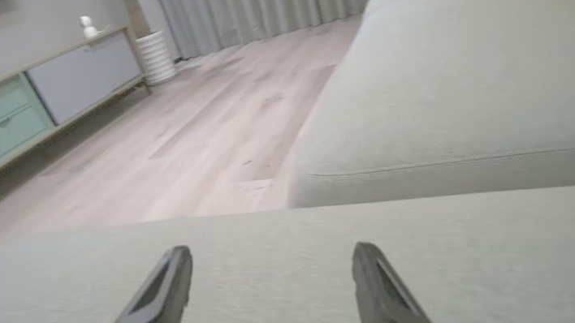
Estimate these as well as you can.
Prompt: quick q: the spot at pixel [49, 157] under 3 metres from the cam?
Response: Yes.

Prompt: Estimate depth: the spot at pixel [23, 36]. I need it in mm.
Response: It's 2404 millimetres away.

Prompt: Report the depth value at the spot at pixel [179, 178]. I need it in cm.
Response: That's 151.0 centimetres.

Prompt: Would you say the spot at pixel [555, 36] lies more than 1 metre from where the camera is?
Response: No.

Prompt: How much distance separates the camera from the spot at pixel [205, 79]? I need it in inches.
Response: It's 115.1 inches away.

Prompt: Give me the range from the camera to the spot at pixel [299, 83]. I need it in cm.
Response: Estimated at 217.3 centimetres.

